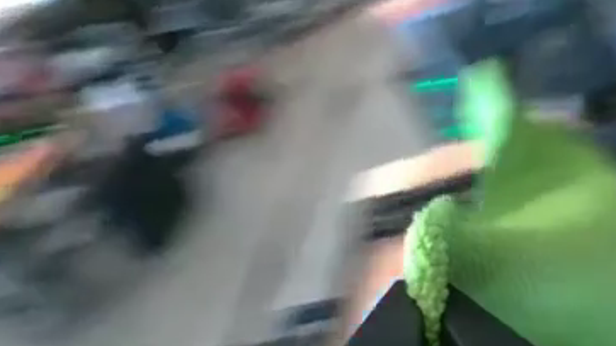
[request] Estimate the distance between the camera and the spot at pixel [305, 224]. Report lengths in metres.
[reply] 2.99 m
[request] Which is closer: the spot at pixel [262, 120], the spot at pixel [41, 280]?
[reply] The spot at pixel [41, 280]
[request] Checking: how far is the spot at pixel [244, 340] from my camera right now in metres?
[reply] 2.51 m
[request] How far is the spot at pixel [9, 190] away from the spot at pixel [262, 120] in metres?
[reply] 1.87 m
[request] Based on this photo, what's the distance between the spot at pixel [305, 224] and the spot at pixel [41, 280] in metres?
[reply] 1.70 m
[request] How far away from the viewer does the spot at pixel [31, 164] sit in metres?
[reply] 3.42 m
